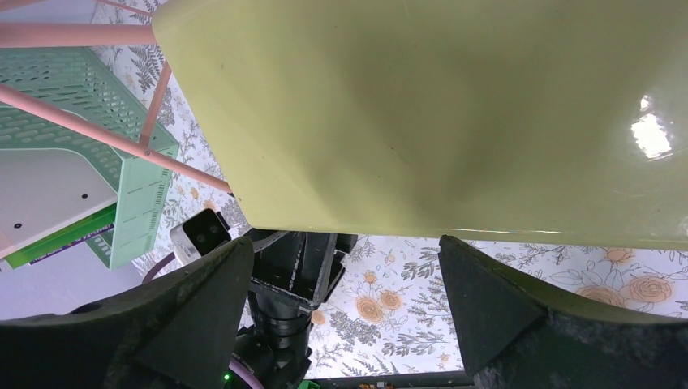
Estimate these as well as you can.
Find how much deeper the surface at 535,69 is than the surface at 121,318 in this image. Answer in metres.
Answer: around 0.051 meters
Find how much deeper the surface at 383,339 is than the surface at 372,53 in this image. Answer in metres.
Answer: around 0.351 meters
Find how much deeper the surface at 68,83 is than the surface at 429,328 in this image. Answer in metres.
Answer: around 0.133 meters
